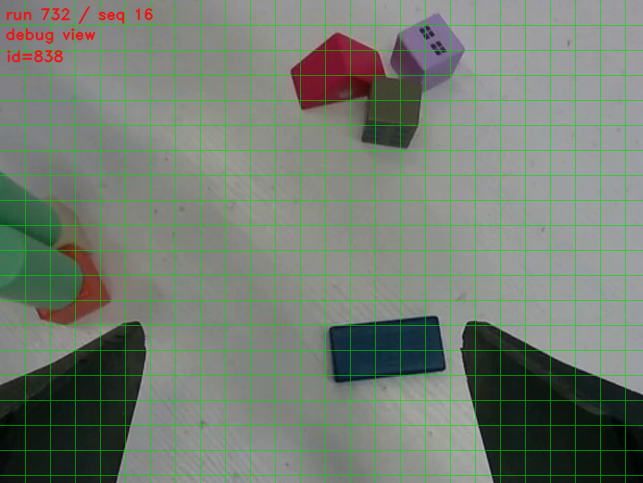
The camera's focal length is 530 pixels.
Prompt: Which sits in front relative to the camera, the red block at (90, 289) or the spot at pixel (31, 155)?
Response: The red block at (90, 289)

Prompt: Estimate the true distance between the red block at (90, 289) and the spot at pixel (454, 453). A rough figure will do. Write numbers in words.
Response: Twenty-one centimetres

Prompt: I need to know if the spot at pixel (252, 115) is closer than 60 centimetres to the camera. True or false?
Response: True

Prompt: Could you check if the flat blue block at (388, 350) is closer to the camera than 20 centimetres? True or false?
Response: False

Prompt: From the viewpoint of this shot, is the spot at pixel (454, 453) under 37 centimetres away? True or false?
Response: True

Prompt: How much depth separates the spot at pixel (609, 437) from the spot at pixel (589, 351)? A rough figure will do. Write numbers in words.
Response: Twenty-two centimetres

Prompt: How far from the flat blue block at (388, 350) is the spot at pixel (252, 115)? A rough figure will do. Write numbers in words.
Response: Sixteen centimetres

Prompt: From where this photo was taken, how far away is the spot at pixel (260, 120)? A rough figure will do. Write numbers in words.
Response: Thirty-three centimetres

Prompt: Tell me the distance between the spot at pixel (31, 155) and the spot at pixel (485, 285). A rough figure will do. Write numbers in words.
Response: Twenty-eight centimetres

